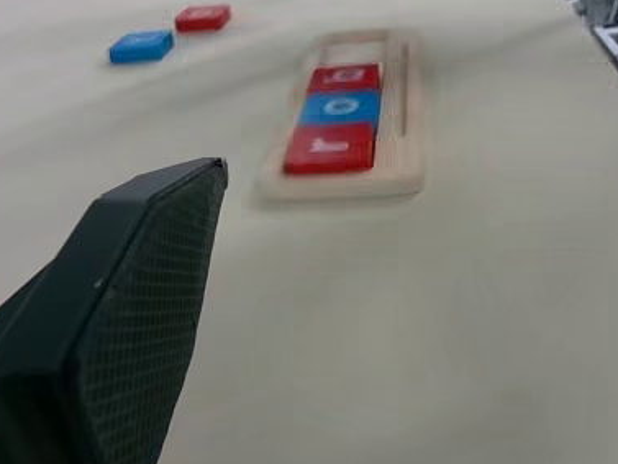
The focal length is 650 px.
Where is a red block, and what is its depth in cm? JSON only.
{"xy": [320, 150], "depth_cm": 24.0}
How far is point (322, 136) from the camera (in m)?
0.25
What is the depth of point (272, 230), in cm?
21.2
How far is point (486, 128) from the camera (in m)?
0.27
